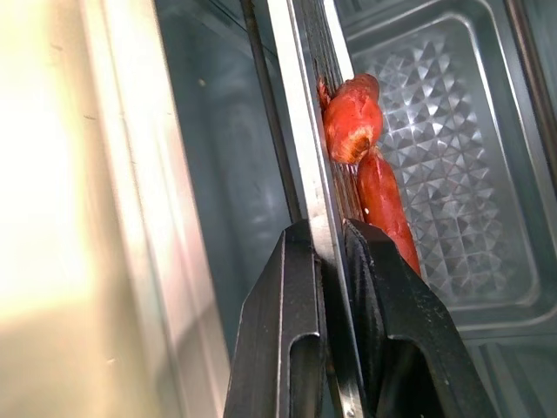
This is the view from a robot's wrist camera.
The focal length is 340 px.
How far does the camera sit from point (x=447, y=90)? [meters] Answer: 0.306 meters
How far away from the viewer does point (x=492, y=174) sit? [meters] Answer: 0.287 meters
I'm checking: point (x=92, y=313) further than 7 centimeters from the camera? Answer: yes
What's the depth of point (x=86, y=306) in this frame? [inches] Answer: 4.8 inches
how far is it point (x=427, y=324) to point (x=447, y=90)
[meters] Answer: 0.305 meters
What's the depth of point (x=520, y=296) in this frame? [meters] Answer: 0.285 meters
